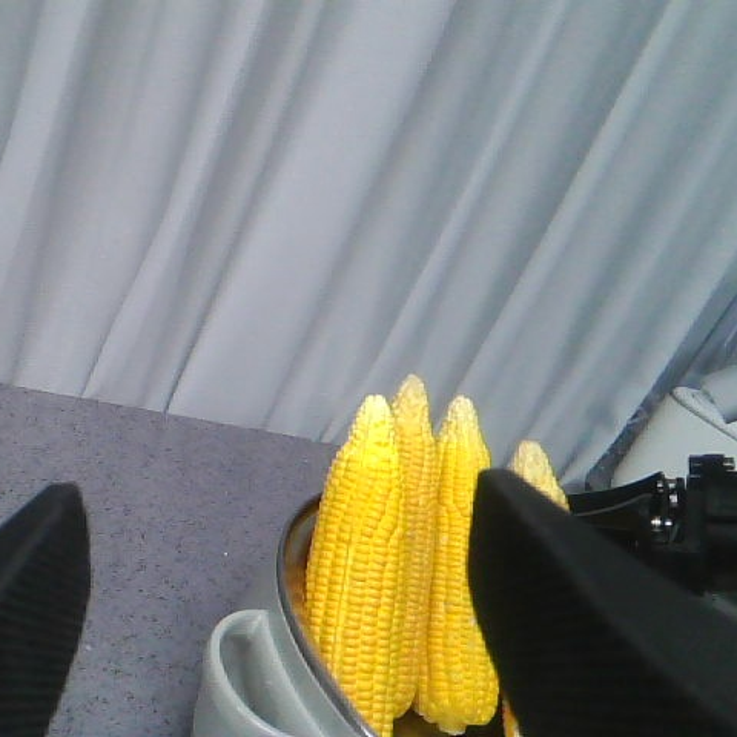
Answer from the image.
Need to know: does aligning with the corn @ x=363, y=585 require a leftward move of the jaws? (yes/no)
no

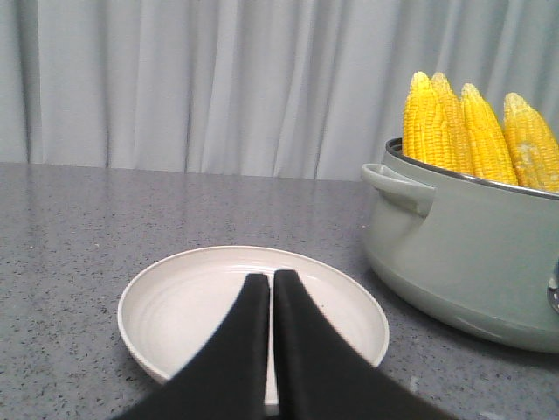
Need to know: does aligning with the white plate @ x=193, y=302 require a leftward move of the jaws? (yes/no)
yes

